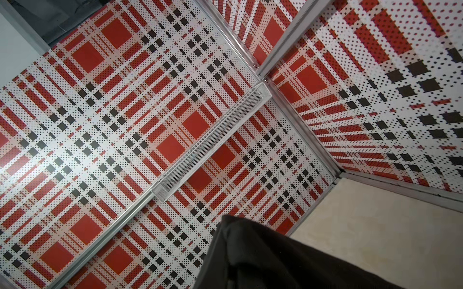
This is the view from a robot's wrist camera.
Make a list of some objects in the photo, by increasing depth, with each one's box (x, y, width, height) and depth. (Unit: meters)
red plaid panel: [272, 0, 191, 192], 0.315 m
red plaid panel: [0, 0, 255, 288], 0.524 m
red plaid panel: [66, 101, 267, 188], 0.621 m

